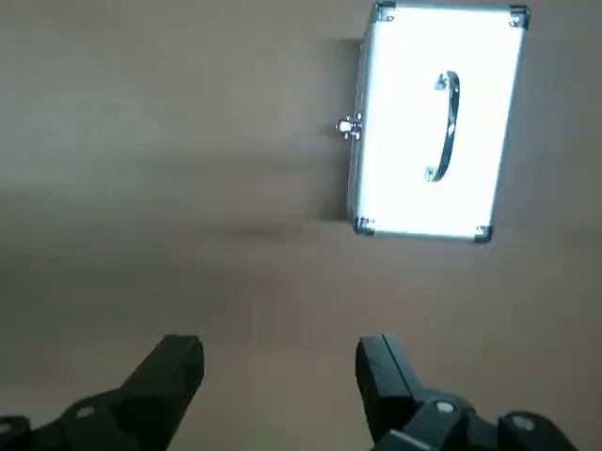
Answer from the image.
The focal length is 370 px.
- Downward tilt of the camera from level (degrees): 77
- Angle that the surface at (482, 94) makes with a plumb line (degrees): 80
